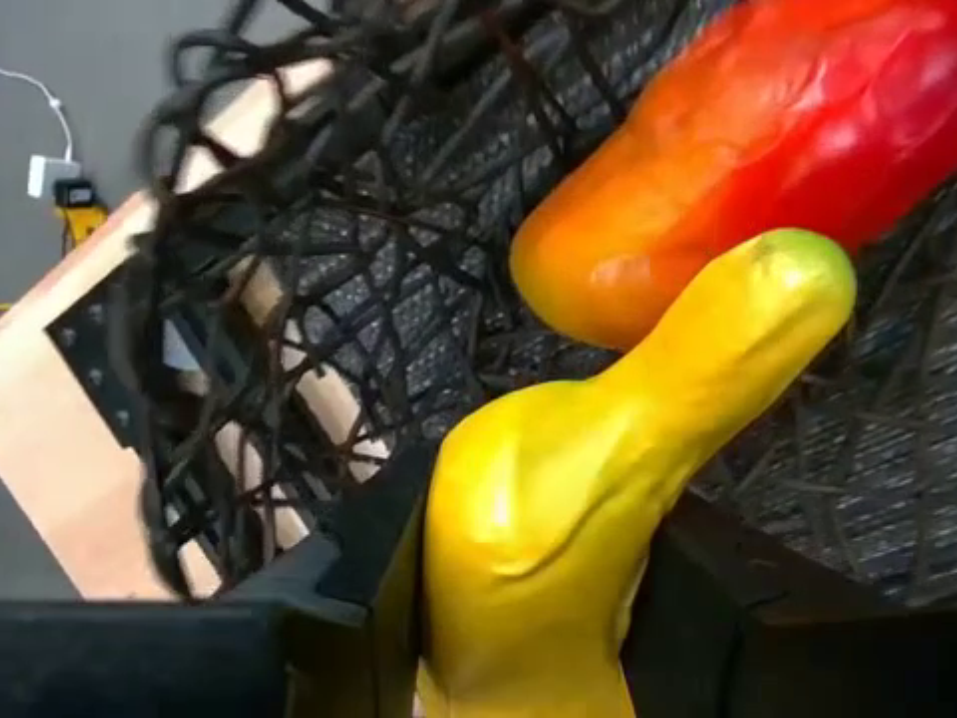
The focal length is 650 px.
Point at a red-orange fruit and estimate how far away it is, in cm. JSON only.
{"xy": [778, 150], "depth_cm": 14.9}
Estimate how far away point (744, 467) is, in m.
0.214
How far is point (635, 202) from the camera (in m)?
0.165
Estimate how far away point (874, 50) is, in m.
0.143
